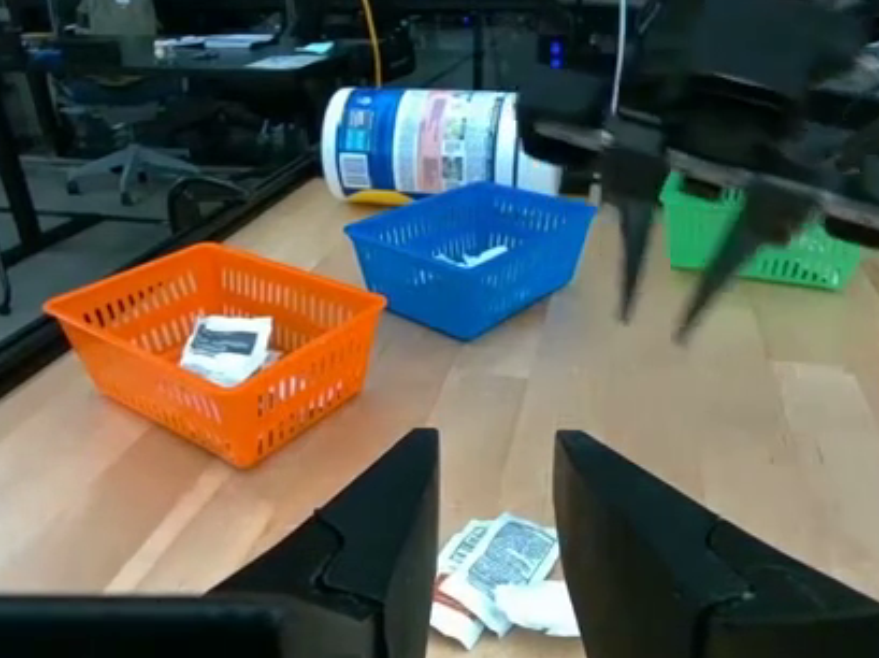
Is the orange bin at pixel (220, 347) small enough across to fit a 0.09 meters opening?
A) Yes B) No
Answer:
B) No
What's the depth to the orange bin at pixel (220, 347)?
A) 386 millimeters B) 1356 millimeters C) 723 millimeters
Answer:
A) 386 millimeters
